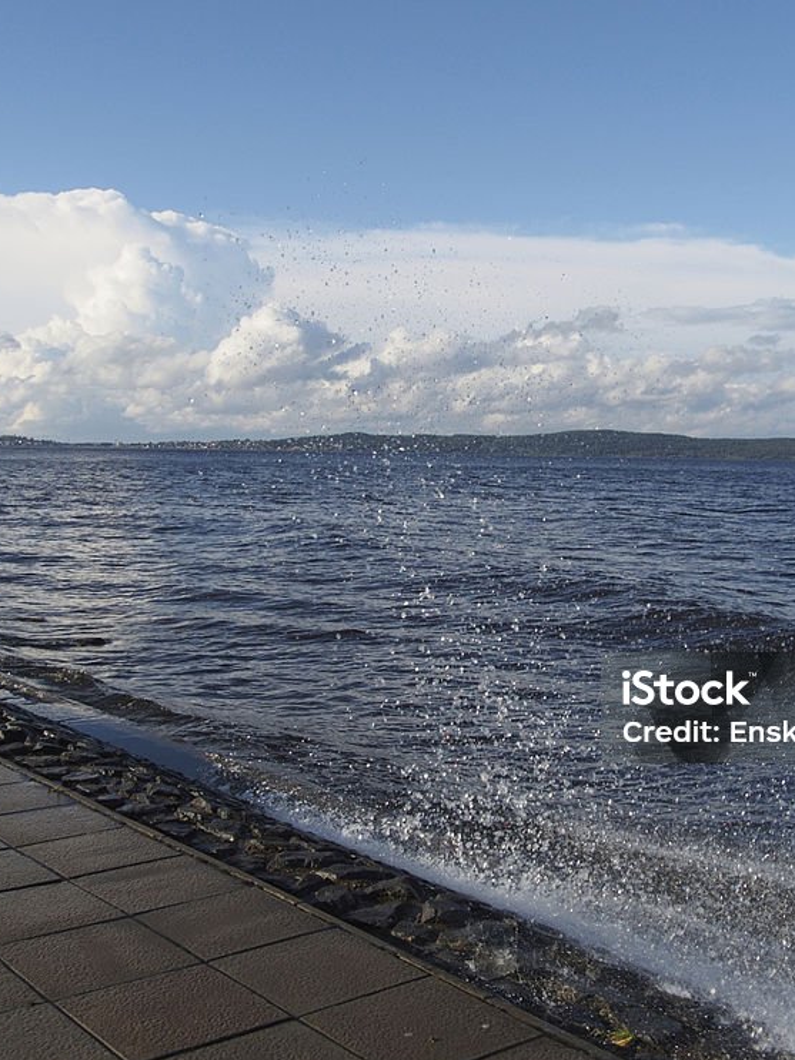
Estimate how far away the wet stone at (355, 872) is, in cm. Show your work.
Edge pixels: (317, 878), (390, 869)
Actual span: about 34.6 cm
Span in the image = sqrt((390 - 317)^2 + (878 - 869)^2) = 74 px
Focal length: about 1100 px
Distance from the camera = focal length * actual span / span in the image = 1100 * 34.6 / 74 = 514.3 cm
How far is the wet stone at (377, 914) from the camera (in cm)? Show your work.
Edge pixels: (349, 917), (405, 903)
Actual span: about 24.9 cm
Span in the image = sqrt((405 - 349)^2 + (917 - 903)^2) = 58 px
Distance from the camera = focal length * actual span / span in the image = 1100 * 24.9 / 58 = 472.2 cm
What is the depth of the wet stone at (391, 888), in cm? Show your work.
Edge pixels: (366, 891), (411, 885)
Actual span: about 20.5 cm
Span in the image = sqrt((411 - 366)^2 + (891 - 885)^2) = 45 px
Distance from the camera = focal length * actual span / span in the image = 1100 * 20.5 / 45 = 501.1 cm
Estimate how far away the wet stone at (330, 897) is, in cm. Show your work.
Edge pixels: (311, 900), (354, 899)
Actual span: about 19.0 cm
Span in the image = sqrt((354 - 311)^2 + (900 - 899)^2) = 43 px
Distance from the camera = focal length * actual span / span in the image = 1100 * 19.0 / 43 = 486.0 cm
